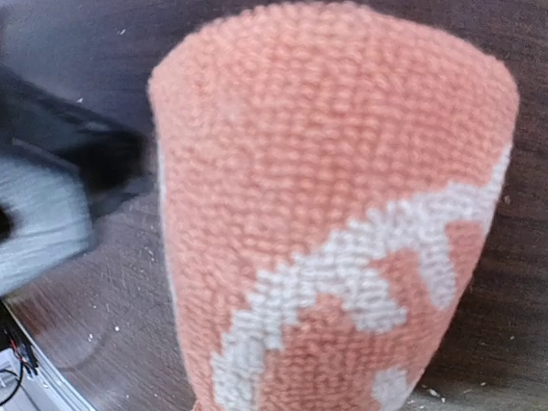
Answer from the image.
- Give the 3D distance separating the spot at (392,392) and the spot at (493,358). [cm] Reply in plain English.
- Roughly 3.9 cm.
- Am I right that the spot at (174,347) is closer to the camera than the spot at (392,392), or not?
- no
- What's the z-distance of the spot at (315,381) from the camera (cm)? Reply in plain English.
- Estimated at 6.0 cm.
